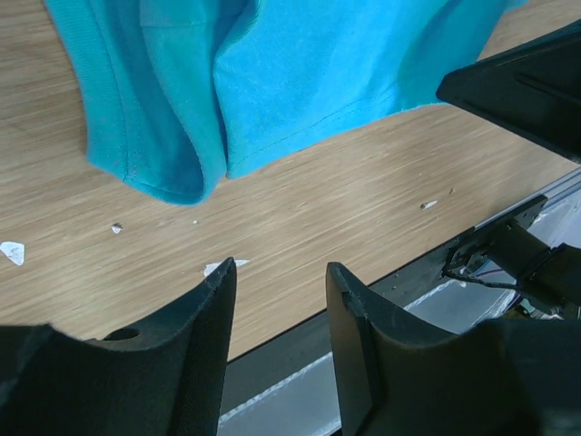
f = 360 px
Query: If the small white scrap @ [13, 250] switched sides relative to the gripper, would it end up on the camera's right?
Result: yes
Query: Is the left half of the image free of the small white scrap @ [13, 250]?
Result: no
